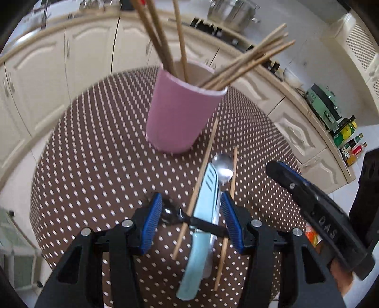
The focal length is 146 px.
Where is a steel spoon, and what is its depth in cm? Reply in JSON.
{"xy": [222, 166], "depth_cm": 21.2}
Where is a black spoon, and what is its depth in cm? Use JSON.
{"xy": [171, 214], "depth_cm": 16.0}
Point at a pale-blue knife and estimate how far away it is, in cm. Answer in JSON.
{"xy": [206, 199], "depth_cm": 18.4}
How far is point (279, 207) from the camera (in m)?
0.24
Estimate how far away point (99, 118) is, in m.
0.19
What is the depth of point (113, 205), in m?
0.14
